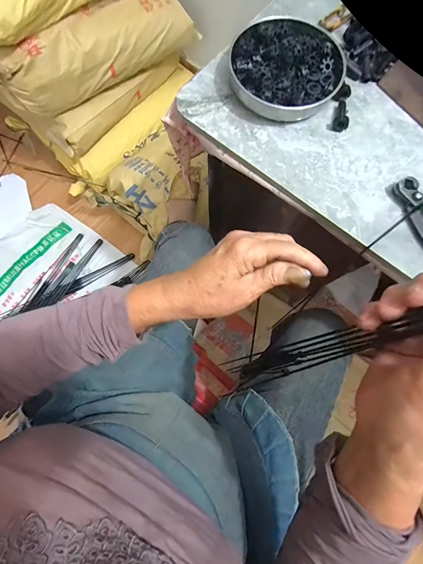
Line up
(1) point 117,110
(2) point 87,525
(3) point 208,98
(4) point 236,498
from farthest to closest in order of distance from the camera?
(1) point 117,110, (3) point 208,98, (4) point 236,498, (2) point 87,525

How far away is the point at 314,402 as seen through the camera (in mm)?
438

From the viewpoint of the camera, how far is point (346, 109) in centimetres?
37.0

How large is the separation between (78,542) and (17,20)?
3.303ft

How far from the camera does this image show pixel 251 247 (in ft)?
0.78

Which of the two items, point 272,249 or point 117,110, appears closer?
point 272,249

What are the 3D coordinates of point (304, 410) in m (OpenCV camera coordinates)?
(0.139, 0.192, 0.432)

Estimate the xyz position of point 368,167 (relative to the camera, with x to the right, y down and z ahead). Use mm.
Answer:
(191, -139, 352)

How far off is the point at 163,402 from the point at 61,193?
1.16 m

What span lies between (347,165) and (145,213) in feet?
2.45

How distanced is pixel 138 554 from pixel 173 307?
6.43 inches

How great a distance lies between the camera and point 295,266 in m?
0.25

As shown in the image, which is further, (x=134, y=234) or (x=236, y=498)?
(x=134, y=234)

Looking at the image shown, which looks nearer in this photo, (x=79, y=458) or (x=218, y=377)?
(x=79, y=458)

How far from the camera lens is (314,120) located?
1.210ft

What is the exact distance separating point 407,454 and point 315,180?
28.5cm

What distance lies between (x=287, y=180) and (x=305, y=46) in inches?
7.11

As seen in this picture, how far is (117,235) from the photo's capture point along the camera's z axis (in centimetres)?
120.2

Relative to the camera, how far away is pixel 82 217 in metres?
1.23

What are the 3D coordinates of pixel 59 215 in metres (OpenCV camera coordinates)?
(-0.613, -0.266, 1.167)

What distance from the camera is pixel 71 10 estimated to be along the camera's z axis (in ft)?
2.54

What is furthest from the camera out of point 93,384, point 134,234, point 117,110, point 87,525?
point 134,234

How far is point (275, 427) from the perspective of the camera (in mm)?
423
